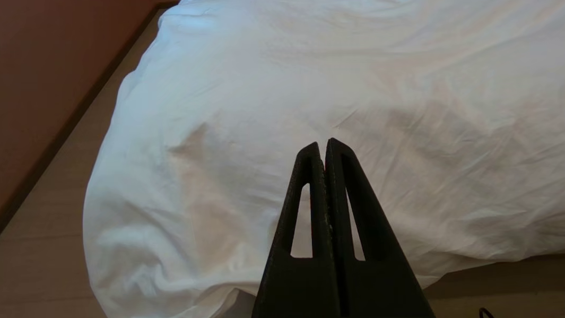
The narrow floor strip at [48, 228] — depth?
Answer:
104.9cm
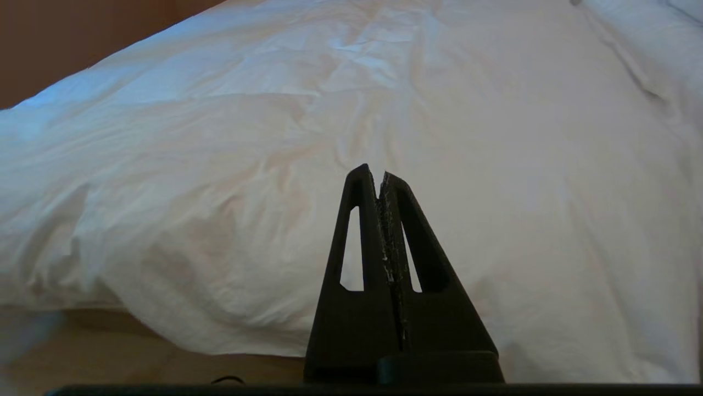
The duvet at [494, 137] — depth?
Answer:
46.9cm
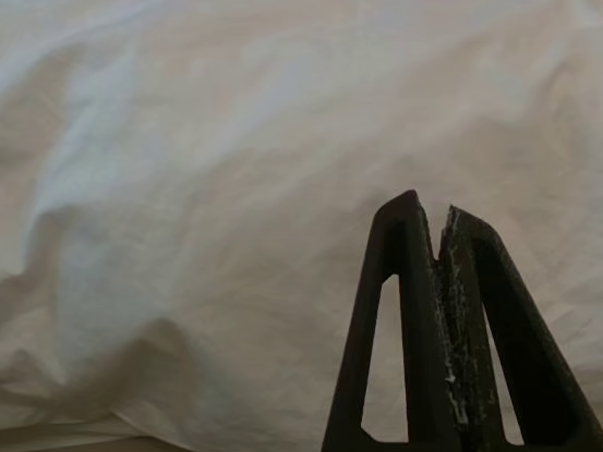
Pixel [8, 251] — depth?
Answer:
40.4cm
